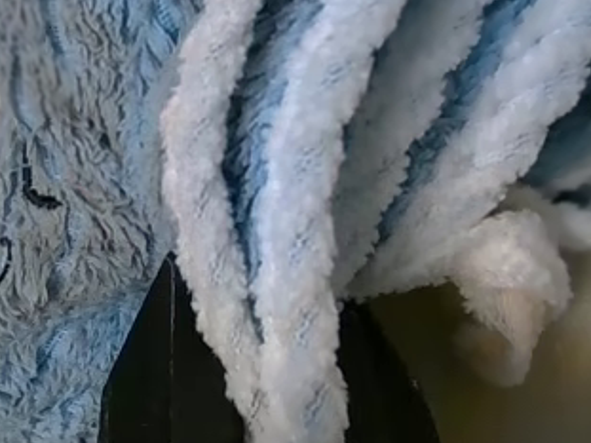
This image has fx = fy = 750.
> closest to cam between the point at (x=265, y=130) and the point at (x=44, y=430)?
point at (x=265, y=130)
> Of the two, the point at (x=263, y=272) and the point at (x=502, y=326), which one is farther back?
point at (x=502, y=326)
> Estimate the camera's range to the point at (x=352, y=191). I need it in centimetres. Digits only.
10.0
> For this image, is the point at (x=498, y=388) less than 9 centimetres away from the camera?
No
